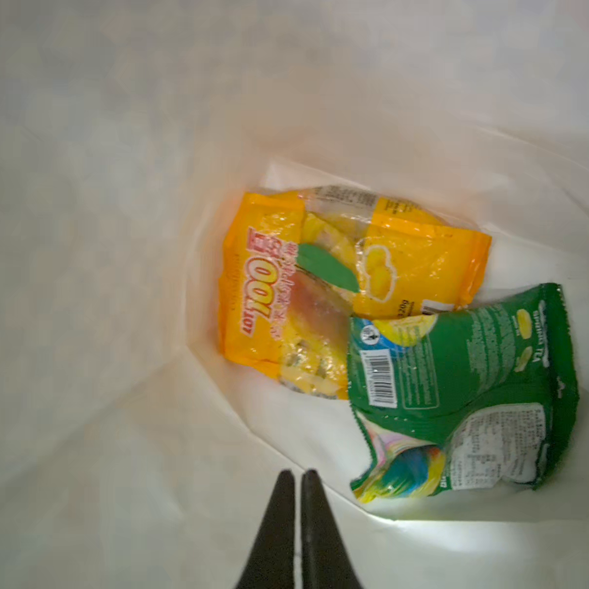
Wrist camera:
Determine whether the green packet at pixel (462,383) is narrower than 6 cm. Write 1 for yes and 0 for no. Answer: 0
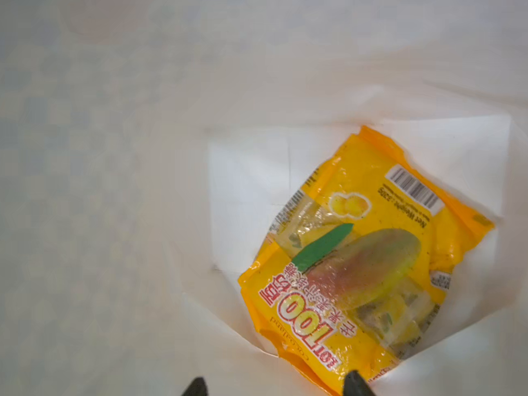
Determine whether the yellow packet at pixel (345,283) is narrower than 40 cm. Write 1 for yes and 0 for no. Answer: 1
